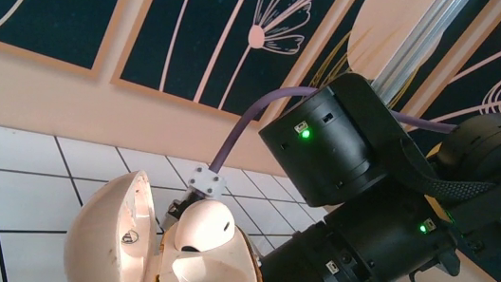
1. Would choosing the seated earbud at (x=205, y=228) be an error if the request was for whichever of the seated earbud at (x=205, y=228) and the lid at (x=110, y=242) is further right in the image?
no
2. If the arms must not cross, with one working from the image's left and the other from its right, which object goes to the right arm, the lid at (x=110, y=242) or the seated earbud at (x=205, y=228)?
the seated earbud
